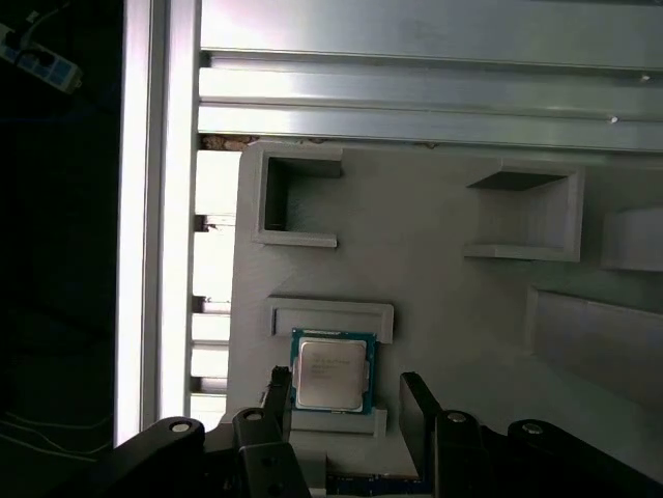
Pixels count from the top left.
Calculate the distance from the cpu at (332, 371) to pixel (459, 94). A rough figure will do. 6 in
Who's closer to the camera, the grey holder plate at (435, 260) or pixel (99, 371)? the grey holder plate at (435, 260)
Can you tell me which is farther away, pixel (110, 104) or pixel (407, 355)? pixel (110, 104)
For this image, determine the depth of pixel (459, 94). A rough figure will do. 8 in
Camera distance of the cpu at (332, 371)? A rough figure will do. 7 in
